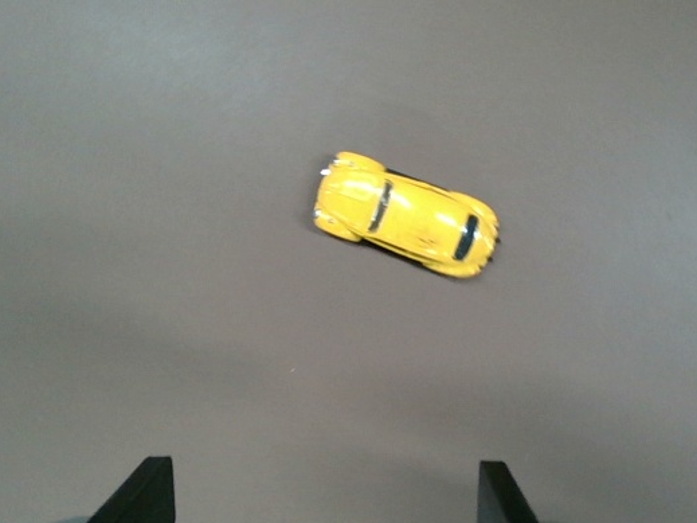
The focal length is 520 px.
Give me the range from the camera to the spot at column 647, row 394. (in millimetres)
around 311 mm
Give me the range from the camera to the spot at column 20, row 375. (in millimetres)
around 337 mm
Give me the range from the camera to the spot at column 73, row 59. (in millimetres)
around 321 mm
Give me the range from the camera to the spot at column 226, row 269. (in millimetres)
around 324 mm
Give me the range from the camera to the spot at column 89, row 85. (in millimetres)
around 321 mm
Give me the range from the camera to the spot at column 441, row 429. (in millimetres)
around 321 mm
